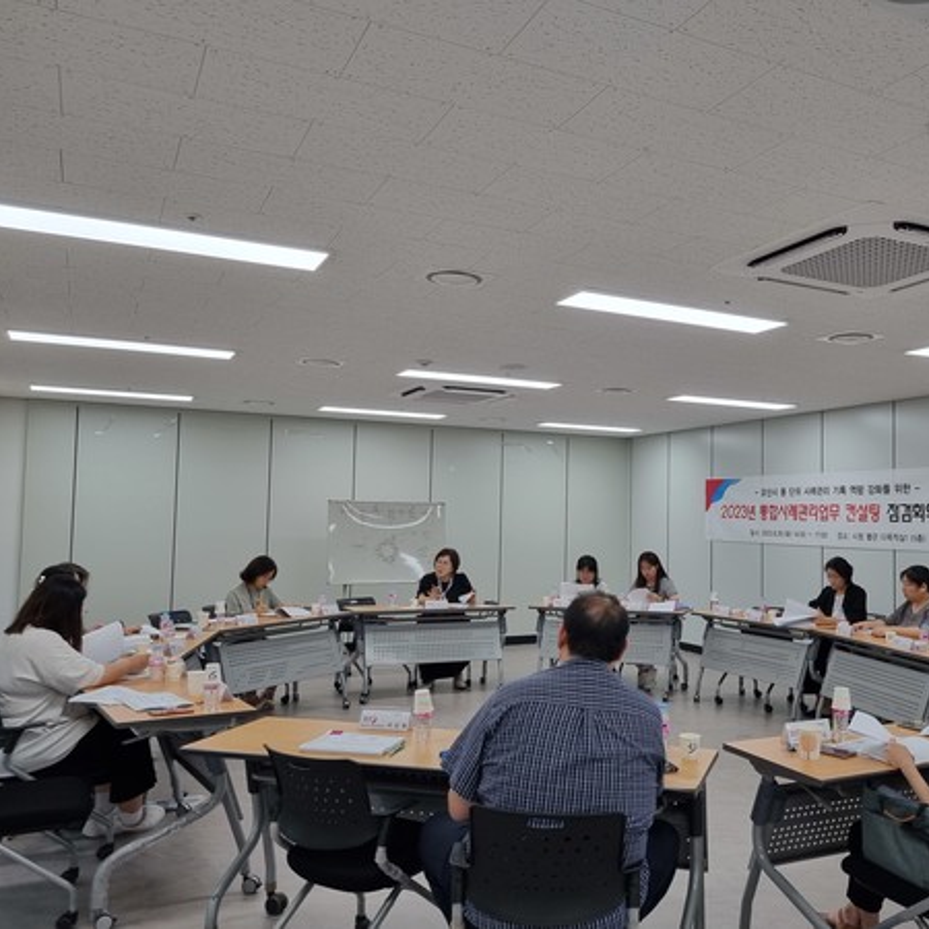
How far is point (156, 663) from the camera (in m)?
4.280
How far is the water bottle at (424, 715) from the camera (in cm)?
322.1
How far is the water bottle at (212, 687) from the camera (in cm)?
365.0
